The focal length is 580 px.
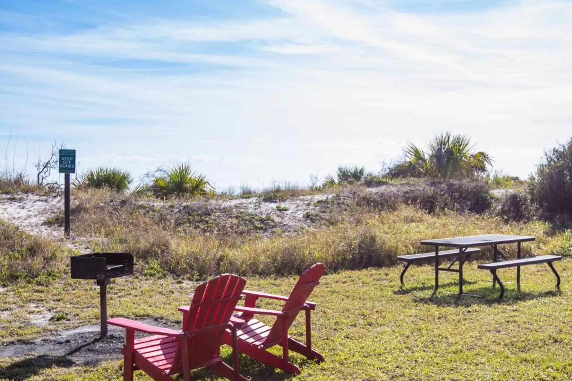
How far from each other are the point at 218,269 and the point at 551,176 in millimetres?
10599

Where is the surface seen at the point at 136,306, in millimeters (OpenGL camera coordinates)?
(-2046, -1584, -7802)

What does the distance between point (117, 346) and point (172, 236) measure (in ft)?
19.5

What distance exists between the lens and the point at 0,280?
9.03m

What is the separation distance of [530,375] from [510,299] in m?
3.47

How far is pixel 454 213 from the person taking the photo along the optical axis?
15.6 metres

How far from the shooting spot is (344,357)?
5496 millimetres

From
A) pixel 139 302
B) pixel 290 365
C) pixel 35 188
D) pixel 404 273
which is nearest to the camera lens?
pixel 290 365

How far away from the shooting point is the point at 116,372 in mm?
5118

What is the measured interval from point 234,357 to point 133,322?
873mm

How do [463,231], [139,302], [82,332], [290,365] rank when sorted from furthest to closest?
[463,231]
[139,302]
[82,332]
[290,365]

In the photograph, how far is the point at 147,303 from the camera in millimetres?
7995

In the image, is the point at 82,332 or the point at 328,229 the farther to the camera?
the point at 328,229

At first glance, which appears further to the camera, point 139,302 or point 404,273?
point 404,273

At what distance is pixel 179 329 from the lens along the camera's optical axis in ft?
21.8

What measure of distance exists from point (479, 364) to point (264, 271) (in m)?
5.64

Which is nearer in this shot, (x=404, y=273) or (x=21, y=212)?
(x=404, y=273)

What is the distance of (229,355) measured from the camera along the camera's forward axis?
221 inches

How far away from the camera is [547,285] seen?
9.18 metres

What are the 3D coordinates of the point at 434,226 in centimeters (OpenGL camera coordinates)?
(353, -87, -1370)

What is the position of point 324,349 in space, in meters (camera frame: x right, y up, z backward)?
(0.39, -1.61, -5.80)

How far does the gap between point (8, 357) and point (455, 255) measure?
7.68 meters

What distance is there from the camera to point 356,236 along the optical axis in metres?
11.7
